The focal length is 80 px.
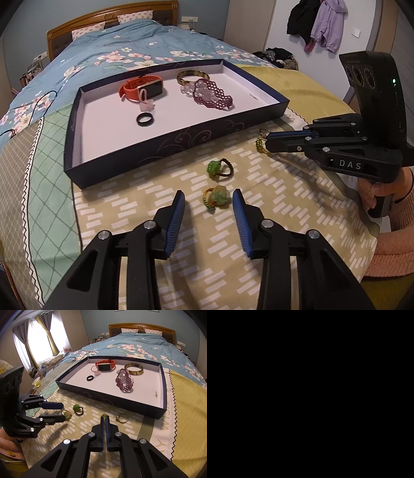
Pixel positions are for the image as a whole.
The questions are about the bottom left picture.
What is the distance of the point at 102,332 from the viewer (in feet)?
6.072

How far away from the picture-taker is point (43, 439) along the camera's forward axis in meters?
0.127

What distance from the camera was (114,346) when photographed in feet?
1.964

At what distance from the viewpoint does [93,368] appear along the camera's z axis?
0.917 ft

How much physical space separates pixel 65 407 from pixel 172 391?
0.906 feet

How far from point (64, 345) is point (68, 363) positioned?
242.8 centimetres

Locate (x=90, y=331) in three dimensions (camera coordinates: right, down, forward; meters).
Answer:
(-0.456, -2.339, 1.975)

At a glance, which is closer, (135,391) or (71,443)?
(71,443)

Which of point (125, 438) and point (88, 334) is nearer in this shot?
point (125, 438)

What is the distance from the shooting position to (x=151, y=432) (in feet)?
0.350

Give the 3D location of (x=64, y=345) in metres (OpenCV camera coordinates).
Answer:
(-1.309, -1.786, 1.914)

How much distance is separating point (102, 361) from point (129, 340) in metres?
0.981

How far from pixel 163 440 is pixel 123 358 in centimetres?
26.6

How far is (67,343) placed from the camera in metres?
1.813

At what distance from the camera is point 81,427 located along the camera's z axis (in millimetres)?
138

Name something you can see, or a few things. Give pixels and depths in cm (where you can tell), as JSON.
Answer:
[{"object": "tray", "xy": [163, 386], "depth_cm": 14.0}, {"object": "gold ring", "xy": [104, 416]}]

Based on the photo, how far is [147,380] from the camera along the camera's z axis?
187 millimetres

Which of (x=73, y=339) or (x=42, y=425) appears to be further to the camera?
(x=73, y=339)
